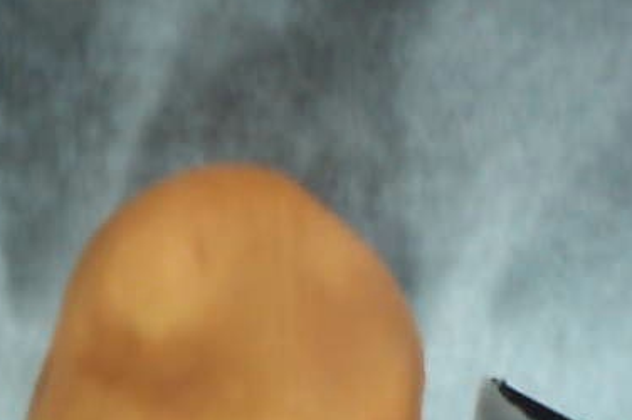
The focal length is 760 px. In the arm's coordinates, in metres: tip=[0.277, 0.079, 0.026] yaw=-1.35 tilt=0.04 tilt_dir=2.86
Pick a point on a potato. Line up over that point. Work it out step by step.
Potato: at (222, 410)
Spot straight below the gripper: (229, 394)
Error right in the image ≈ 0.000 m
Error up in the image ≈ 0.022 m, after correcting for the viewing angle (in raw pixels, the point is below the landing spot)
Image right, in the arm's axes = (cos(yaw), sin(yaw)) = (cos(-1.35), sin(-1.35)) = (0.219, -0.976)
Image up, in the arm's axes = (-sin(yaw), cos(yaw)) = (0.976, 0.219)
Move = error right × image right + error up × image up = 0.000 × (0.219, -0.976) + 0.022 × (0.976, 0.219) = (0.021, 0.005) m
Target = tip + move = (0.277, 0.079) + (0.021, 0.005) = (0.298, 0.084) m
Length of the move = √(0.021² + 0.005²) = 0.022 m
Lined up before moving (within 0.02 m)? 0.022 ≥ 0.02, so no
